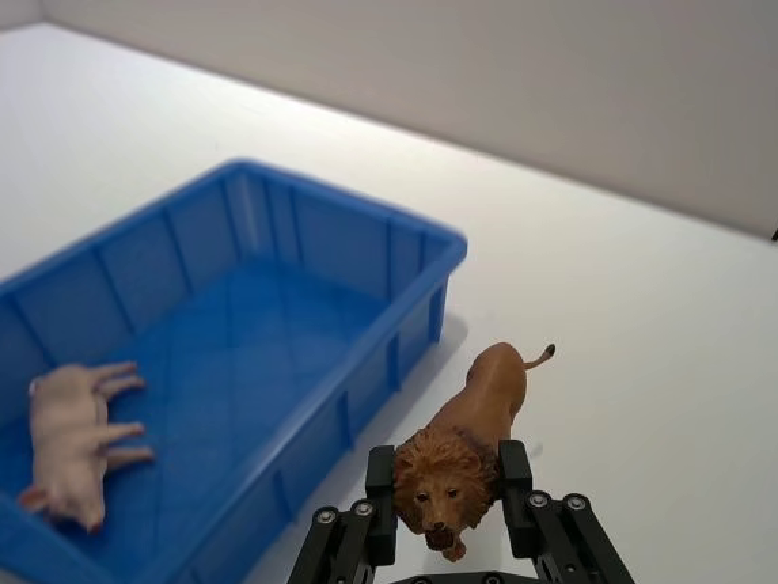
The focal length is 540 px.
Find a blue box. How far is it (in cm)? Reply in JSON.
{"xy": [367, 209], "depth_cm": 33.3}
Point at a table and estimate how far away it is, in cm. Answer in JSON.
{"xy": [708, 352], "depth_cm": 35.6}
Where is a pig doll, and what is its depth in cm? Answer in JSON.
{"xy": [73, 433], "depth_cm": 24.3}
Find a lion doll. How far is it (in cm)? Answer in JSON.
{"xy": [479, 405], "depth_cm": 18.0}
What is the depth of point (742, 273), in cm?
42.4
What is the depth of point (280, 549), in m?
0.24
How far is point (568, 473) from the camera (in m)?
0.28
